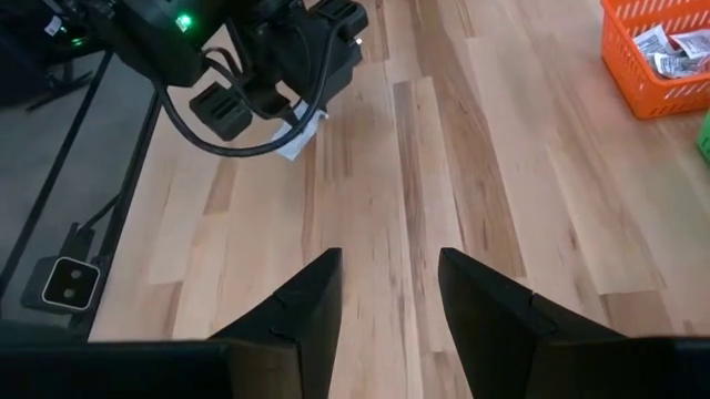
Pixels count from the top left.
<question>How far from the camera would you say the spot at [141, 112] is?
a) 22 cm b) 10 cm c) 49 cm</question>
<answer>c</answer>
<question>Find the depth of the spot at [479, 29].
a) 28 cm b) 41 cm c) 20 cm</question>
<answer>b</answer>
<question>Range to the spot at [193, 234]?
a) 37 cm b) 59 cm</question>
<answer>a</answer>
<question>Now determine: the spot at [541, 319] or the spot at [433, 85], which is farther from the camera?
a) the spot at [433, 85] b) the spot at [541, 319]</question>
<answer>a</answer>
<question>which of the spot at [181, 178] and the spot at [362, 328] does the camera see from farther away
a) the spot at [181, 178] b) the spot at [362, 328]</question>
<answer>a</answer>
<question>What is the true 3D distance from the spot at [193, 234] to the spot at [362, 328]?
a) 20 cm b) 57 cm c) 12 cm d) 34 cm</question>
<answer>a</answer>
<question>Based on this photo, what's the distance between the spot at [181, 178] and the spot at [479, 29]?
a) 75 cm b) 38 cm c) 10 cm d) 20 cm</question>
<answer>b</answer>
